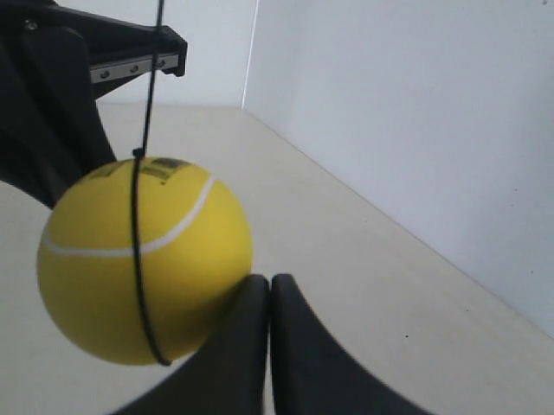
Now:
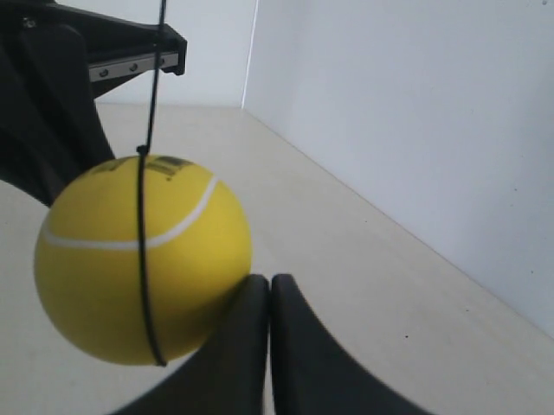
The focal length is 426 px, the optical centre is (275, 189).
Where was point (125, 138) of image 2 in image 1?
[125, 138]
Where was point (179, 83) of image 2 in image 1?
[179, 84]
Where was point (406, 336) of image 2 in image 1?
[406, 336]
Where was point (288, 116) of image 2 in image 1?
[288, 116]
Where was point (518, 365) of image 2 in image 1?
[517, 365]
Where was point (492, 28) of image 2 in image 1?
[493, 28]
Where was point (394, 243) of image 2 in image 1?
[394, 243]
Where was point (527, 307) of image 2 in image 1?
[527, 307]
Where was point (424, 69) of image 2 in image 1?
[424, 69]
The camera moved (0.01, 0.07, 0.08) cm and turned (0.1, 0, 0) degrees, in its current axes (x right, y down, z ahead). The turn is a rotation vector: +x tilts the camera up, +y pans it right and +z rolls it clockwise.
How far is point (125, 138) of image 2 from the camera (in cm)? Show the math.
In image 1: (125, 138)
Lens distortion: small
Corrected for the turn = (125, 138) rotated by (-0.1, 0, 0) degrees = (125, 139)
Shift in y = 139 - 138 = 1 px, too small to triangulate
Depth by eye ≈ 65.9 cm
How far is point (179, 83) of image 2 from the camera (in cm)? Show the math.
In image 1: (179, 84)
Lens distortion: small
Corrected for the turn = (179, 84) rotated by (-0.1, 0, 0) degrees = (179, 85)
Shift in y = 85 - 83 = 2 px, too small to triangulate
Depth by eye ≈ 84.4 cm
